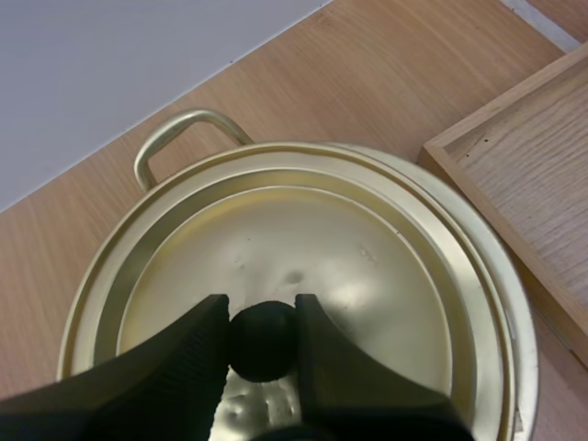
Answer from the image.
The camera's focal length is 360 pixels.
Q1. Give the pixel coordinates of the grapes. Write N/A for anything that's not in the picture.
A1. N/A

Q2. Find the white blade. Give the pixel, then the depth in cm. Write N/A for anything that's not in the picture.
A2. N/A

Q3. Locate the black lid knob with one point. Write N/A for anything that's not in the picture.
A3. 264,343

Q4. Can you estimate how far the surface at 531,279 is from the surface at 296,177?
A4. Approx. 13.1 centimetres.

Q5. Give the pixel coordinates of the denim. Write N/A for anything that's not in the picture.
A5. N/A

